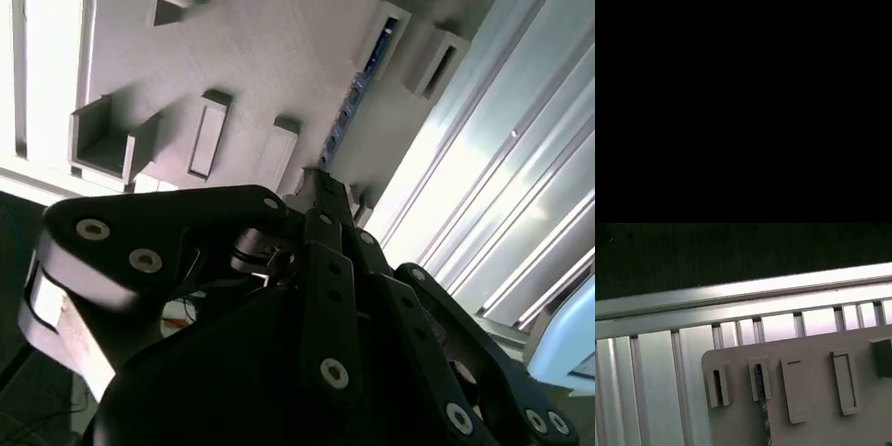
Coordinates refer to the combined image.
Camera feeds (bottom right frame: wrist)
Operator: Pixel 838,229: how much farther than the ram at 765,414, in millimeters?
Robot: Pixel 838,229 is farther by 852 millimetres.
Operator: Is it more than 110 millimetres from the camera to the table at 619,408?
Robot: Yes
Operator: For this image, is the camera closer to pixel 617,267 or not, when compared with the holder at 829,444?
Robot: No
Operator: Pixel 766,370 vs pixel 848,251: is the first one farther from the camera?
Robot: No
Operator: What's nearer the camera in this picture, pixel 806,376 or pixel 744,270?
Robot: It looks like pixel 806,376 is nearer.
